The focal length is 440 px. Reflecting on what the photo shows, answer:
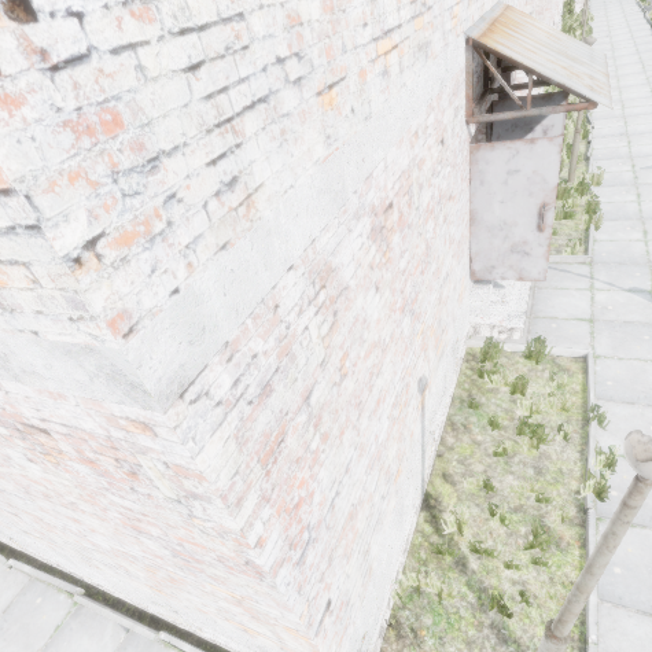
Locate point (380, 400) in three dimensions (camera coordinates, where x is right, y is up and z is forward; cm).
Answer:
(48, -66, 377)

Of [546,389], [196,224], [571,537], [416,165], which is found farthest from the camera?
[546,389]

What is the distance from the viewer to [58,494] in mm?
3022

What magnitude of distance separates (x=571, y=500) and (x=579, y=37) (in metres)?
31.9

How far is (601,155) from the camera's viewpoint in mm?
13691

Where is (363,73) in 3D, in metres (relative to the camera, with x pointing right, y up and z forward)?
(0.23, 1.57, 2.92)

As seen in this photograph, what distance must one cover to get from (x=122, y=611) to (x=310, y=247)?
18.5ft

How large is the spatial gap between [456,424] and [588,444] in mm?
1759

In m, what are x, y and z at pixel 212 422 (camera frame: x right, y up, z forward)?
(-0.47, -0.40, 1.78)

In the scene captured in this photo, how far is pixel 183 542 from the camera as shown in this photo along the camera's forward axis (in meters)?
2.54

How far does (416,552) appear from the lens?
17.1ft

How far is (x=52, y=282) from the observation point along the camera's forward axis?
4.24 feet

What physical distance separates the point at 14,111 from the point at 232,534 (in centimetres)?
186

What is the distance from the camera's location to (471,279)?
7.64 metres

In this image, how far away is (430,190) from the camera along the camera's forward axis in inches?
185

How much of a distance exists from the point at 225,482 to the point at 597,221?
11.1 meters

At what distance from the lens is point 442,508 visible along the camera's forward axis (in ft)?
18.4

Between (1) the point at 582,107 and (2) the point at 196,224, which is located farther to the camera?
(1) the point at 582,107

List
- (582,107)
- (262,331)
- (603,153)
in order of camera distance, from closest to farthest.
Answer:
(262,331) < (582,107) < (603,153)

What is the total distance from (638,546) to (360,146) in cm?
523

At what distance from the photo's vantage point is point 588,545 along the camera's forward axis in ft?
15.5

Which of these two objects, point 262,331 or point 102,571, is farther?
point 102,571

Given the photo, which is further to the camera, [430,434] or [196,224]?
[430,434]
